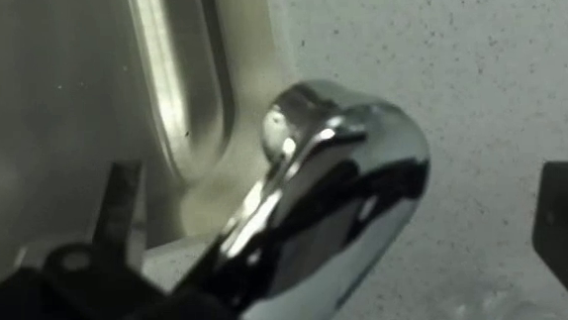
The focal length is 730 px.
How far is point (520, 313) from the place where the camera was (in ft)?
1.087

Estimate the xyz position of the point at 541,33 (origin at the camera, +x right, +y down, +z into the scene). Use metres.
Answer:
(0.109, -0.055, 0.322)

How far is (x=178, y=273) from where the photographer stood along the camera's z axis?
0.924 ft

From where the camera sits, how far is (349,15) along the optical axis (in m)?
0.284

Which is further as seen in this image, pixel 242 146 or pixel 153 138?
pixel 153 138

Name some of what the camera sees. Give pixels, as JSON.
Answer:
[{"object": "faucet spout", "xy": [332, 213]}]

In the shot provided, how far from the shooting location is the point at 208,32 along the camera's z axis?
0.371 meters

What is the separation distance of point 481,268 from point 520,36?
0.102 metres

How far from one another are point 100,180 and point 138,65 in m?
0.069

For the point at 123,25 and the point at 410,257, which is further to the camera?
the point at 123,25

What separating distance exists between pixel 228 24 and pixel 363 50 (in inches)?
3.96

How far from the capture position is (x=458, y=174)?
320 millimetres

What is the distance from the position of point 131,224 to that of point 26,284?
0.022 m

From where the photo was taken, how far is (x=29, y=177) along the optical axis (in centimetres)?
39.4

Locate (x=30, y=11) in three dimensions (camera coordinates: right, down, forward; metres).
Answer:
(-0.138, -0.080, 0.376)

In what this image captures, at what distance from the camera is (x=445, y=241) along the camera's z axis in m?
0.325

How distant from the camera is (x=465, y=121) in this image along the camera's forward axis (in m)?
0.315

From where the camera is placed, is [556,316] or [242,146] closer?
[556,316]
